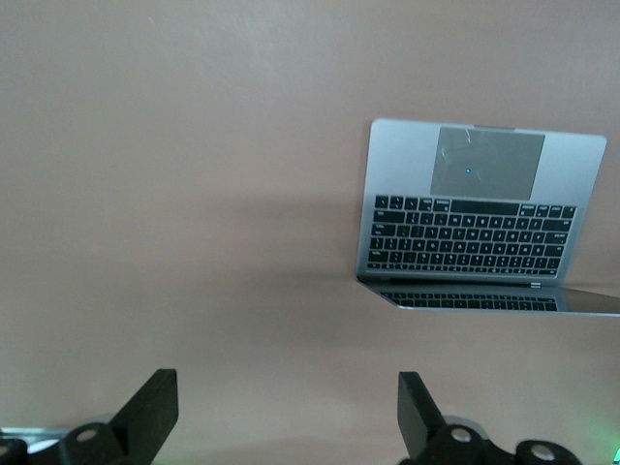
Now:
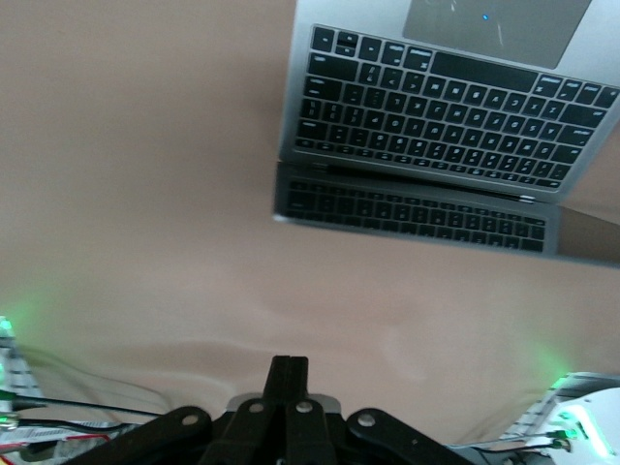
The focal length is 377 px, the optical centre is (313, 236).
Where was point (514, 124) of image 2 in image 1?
[512, 236]
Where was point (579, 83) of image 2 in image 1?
[547, 206]
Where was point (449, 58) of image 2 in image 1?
[461, 203]
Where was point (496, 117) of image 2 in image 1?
[499, 233]
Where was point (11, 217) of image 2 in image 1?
[162, 342]
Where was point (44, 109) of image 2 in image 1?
[201, 263]
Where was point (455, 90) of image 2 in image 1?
[468, 220]
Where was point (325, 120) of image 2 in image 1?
[386, 249]
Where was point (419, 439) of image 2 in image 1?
on the gripper
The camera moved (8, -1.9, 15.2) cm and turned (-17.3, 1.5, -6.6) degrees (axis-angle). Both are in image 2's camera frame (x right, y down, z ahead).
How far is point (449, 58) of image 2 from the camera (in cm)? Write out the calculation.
Match in image 1: (461, 203)
Lens distortion: small
Corrected for the turn = (461, 203) rotated by (17.3, -1.5, 6.6) degrees = (469, 101)
Disparity in y = 101 - 58 = 43 px
Pixels from centre = 101 - 236 = -135 px
Depth = (focal length × move down - pixels from centre × move ahead) / disparity = (377 × (-1.9) - (-135) × 15.2) / 43 = (-716.3 - (-2052)) / 43 = 1335.7 / 43 = 31.1 cm
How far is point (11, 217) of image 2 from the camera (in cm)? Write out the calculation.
Match in image 1: (162, 342)
Lens distortion: small
Corrected for the turn = (162, 342) rotated by (17.3, -1.5, 6.6) degrees = (151, 208)
Disparity in x = 151 - 11 = 140 px
Pixels from centre = 151 - 313 = -162 px
Depth = (focal length × move right - pixels from centre × move ahead) / disparity = (377 × 8 - (-162) × 15.2) / 140 = (3016 - (-2462.4)) / 140 = 5478.4 / 140 = 39.1 cm
